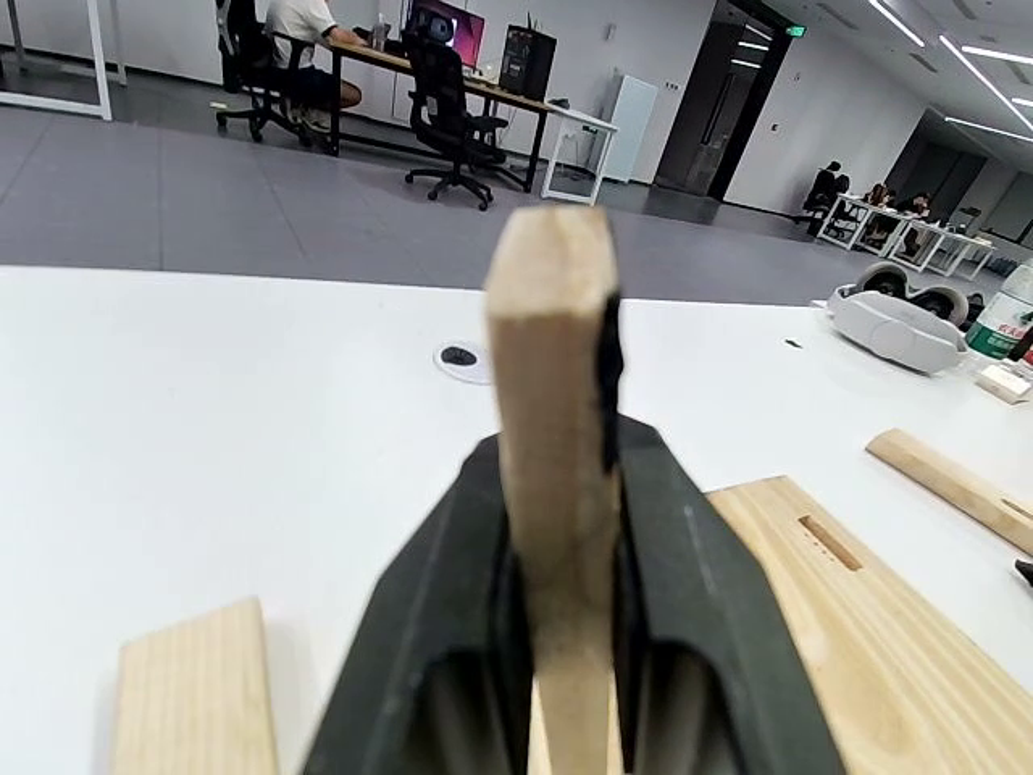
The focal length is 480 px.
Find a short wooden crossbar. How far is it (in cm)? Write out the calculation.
Position in the image: (551, 404)
Endpoints: (504, 493), (620, 487)
Size in the image = √((620 − 504)² + (493 − 487)²) = 116 px
Physical size ≈ 1.4 cm
Distance = focal length × physical size ÷ size in the image = 480 × 1.4 ÷ 116 = 5.8 cm
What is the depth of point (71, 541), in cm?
21.0
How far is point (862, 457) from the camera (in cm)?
47.4
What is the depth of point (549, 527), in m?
0.062
